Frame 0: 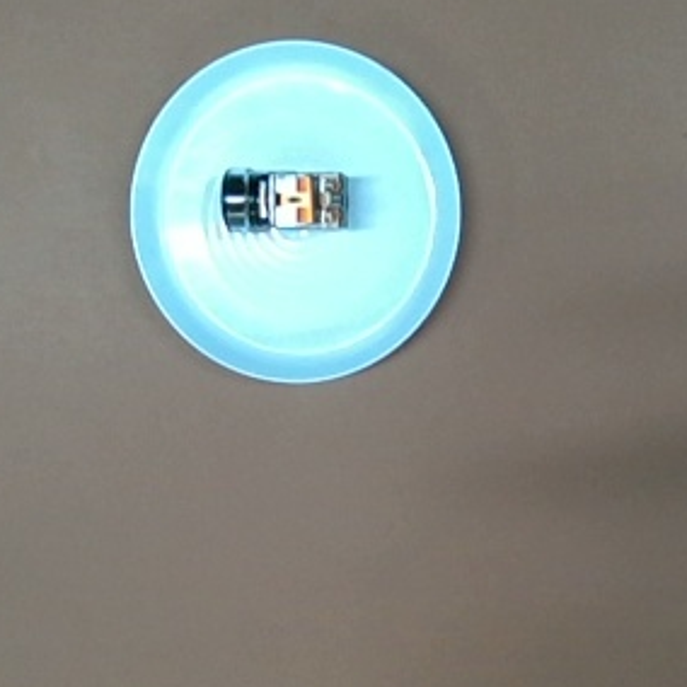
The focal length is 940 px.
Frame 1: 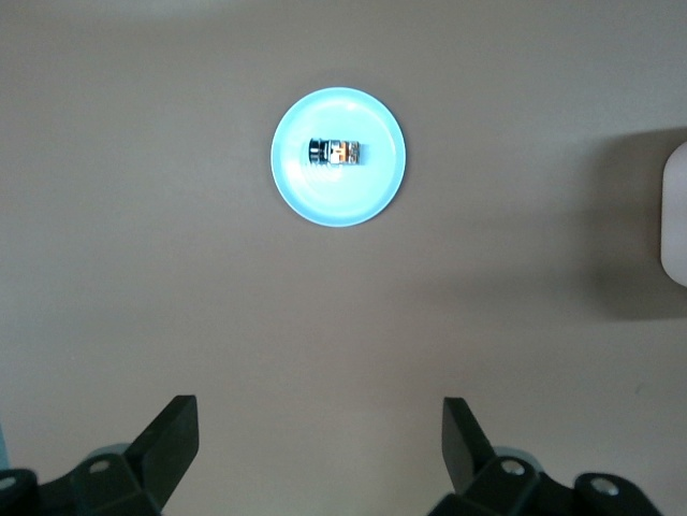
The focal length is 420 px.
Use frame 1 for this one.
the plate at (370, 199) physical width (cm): 19
